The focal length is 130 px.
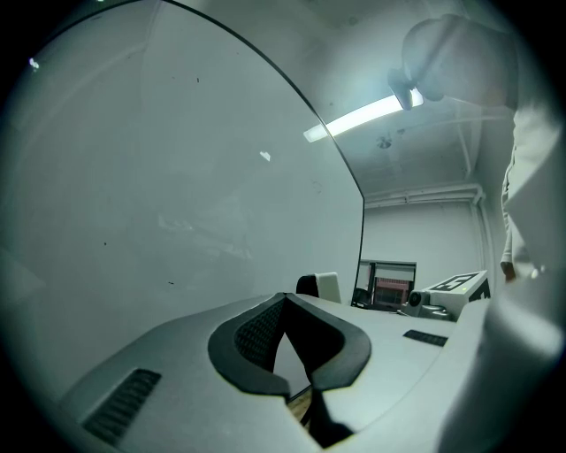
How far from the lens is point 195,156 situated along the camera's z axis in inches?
5.33

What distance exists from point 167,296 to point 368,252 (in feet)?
9.268

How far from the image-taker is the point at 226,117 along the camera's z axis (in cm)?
16.2

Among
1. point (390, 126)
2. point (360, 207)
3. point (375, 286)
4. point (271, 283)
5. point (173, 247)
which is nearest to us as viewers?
point (173, 247)

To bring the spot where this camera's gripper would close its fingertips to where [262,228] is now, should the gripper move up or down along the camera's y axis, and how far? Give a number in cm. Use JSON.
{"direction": "up", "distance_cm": 5.1}

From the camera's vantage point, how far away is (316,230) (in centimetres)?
31.3

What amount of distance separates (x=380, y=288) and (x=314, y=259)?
2708 mm

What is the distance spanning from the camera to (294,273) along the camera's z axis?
0.254 metres

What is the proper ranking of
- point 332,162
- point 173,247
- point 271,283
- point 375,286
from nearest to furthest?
point 173,247 < point 271,283 < point 332,162 < point 375,286

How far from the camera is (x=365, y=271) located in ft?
7.400

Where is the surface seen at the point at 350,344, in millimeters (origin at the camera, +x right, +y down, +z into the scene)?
(31, 54, 45)

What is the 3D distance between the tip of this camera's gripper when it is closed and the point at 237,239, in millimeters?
102

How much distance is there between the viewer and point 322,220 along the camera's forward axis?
0.337m

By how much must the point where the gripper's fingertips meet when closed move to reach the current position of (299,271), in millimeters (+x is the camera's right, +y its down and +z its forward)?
(25, 37, 154)

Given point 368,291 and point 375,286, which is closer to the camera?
point 368,291

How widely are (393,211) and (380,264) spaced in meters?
1.049

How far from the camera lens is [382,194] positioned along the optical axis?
2084 millimetres

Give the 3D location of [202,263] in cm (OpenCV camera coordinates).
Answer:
(-9.5, 4.2, 14.0)

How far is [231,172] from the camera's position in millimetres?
170

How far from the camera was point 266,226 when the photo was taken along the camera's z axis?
0.692ft

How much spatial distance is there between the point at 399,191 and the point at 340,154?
2260 millimetres

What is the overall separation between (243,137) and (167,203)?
14.7 cm

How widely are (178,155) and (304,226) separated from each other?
0.246 metres

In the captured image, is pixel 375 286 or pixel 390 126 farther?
pixel 375 286

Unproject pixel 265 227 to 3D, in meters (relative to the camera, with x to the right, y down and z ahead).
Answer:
(-0.028, 0.001, 0.209)

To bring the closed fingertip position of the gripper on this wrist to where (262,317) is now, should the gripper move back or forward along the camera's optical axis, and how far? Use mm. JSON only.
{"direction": "back", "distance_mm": 30}
